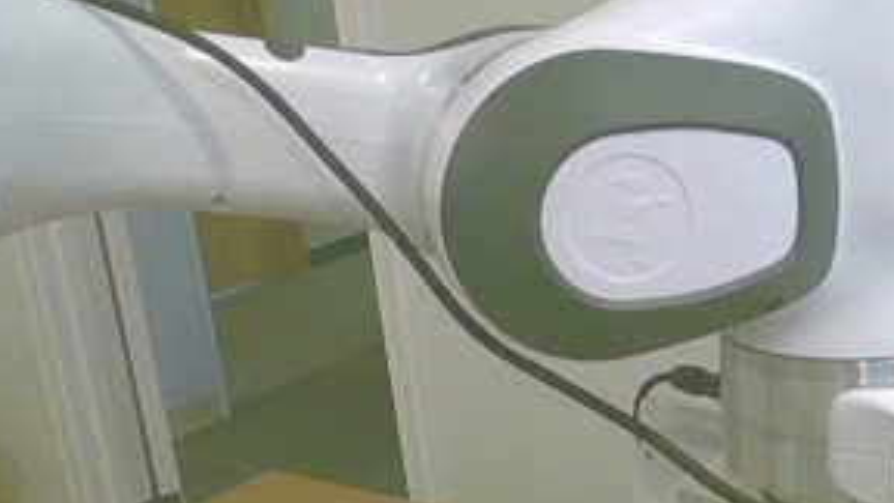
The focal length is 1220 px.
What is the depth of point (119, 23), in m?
0.40
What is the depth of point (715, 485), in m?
0.43
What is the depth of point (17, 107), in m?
0.35
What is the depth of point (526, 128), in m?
0.31
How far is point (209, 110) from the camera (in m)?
0.41
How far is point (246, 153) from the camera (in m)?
0.42
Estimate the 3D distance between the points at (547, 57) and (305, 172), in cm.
13.2
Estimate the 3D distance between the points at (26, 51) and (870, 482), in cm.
27.5
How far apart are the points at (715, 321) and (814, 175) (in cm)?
4.7
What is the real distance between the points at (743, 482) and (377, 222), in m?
0.16
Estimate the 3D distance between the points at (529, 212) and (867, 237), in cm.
10.0
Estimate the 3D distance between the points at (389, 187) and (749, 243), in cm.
15.4
